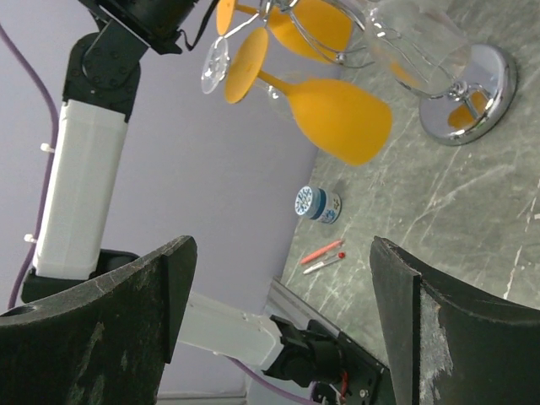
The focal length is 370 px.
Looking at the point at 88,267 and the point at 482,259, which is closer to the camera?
the point at 88,267

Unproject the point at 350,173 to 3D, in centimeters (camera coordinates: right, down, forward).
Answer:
(16.1, -5.8, 71.8)

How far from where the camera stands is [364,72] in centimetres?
76.0

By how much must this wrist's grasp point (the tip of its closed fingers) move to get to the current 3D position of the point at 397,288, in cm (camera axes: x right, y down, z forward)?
(3.2, 0.7, -4.4)

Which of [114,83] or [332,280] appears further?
[332,280]

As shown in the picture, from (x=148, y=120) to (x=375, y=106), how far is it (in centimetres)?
49.9

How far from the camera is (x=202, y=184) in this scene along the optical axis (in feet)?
2.56

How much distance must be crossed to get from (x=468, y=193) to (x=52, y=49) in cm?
70.6

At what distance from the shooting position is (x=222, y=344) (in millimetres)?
490

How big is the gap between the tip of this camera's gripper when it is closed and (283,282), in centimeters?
71.1

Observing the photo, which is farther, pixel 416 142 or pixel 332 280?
pixel 332 280

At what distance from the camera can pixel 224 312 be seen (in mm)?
491

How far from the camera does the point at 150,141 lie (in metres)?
0.73

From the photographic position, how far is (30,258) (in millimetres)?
398

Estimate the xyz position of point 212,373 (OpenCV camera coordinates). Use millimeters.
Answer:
(-132, 395, 858)

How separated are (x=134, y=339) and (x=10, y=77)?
0.71 metres

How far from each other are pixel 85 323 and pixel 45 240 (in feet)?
1.13

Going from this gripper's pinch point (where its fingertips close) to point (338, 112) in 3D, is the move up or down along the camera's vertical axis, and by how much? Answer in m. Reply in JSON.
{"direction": "up", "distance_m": 0.111}

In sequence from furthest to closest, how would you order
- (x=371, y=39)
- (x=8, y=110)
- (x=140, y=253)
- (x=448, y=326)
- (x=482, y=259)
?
(x=140, y=253), (x=8, y=110), (x=482, y=259), (x=371, y=39), (x=448, y=326)

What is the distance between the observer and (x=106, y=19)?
331 mm

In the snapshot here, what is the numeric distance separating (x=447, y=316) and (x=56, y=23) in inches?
30.34

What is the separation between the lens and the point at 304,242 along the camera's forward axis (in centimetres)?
80.8

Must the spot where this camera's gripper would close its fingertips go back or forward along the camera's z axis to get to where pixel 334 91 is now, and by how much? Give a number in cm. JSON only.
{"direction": "forward", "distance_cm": 22.2}

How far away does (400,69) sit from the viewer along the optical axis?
1.109ft

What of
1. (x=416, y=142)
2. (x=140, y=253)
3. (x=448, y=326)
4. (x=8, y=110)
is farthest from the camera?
(x=140, y=253)

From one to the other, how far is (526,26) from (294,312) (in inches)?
24.83

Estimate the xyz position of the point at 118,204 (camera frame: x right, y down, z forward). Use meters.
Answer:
(-0.290, 0.004, 0.726)
